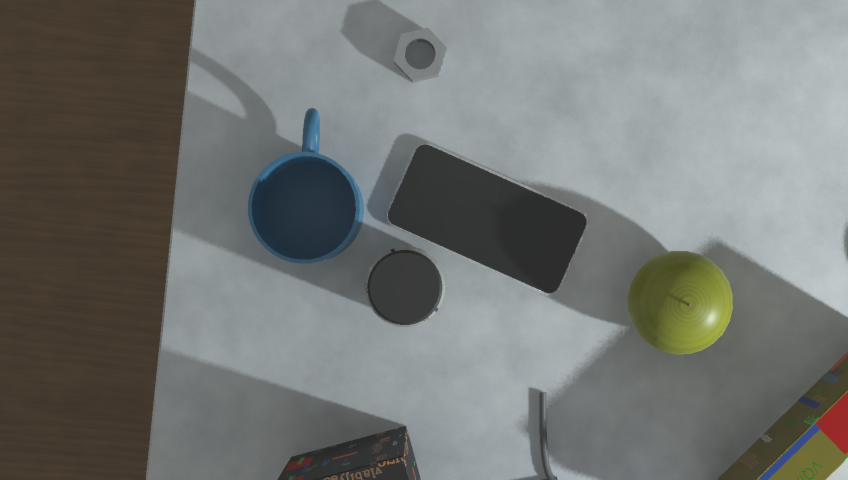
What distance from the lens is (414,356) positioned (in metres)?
1.229

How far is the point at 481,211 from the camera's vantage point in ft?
4.006

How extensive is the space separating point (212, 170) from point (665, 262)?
14.74 inches

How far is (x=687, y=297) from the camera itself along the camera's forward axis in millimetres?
1153

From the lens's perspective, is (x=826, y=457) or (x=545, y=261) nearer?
(x=826, y=457)

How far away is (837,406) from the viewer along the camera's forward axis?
114.8cm

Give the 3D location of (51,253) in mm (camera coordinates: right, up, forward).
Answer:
(-522, -19, 2099)

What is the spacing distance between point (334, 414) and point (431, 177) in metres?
0.210

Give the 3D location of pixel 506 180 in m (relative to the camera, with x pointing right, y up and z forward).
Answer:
(0.067, 0.048, 1.221)

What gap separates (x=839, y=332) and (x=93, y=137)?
47.43 inches

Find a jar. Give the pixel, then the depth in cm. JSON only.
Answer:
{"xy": [405, 286], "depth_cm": 109.9}

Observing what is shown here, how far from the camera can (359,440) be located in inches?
47.79

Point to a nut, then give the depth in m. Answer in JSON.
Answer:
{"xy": [425, 38], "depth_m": 1.209}

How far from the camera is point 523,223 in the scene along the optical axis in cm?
122.1

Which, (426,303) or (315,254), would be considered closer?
(426,303)

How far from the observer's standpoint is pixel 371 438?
1205mm

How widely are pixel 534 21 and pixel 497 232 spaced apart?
0.176 metres

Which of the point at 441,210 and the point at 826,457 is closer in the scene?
the point at 826,457

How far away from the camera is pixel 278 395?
1.229m
